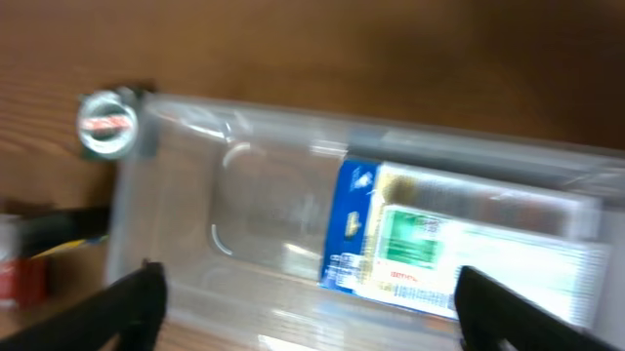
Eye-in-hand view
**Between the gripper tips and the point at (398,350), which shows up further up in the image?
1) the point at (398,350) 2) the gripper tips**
2

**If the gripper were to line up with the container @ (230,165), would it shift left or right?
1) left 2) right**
1

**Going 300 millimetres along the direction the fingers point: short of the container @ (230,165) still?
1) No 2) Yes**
1

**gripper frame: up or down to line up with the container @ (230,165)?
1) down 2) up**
1

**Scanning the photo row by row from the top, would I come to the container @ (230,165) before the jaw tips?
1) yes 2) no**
1

